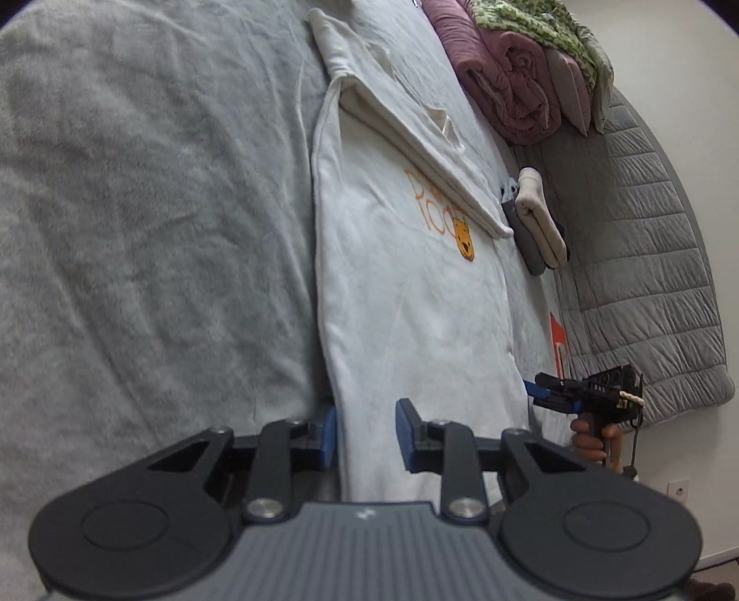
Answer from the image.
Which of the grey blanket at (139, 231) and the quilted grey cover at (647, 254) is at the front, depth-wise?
the grey blanket
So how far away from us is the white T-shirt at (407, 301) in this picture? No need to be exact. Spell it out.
two hundred twenty-two millimetres
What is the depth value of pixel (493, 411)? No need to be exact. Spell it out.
three hundred twenty-two millimetres
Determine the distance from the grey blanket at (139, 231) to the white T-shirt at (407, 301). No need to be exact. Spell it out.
one hundred sixty-four millimetres
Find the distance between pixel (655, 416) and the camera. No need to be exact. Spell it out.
seven hundred fifty-seven millimetres
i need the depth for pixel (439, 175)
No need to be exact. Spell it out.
three hundred twenty-two millimetres
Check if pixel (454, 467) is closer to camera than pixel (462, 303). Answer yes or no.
yes
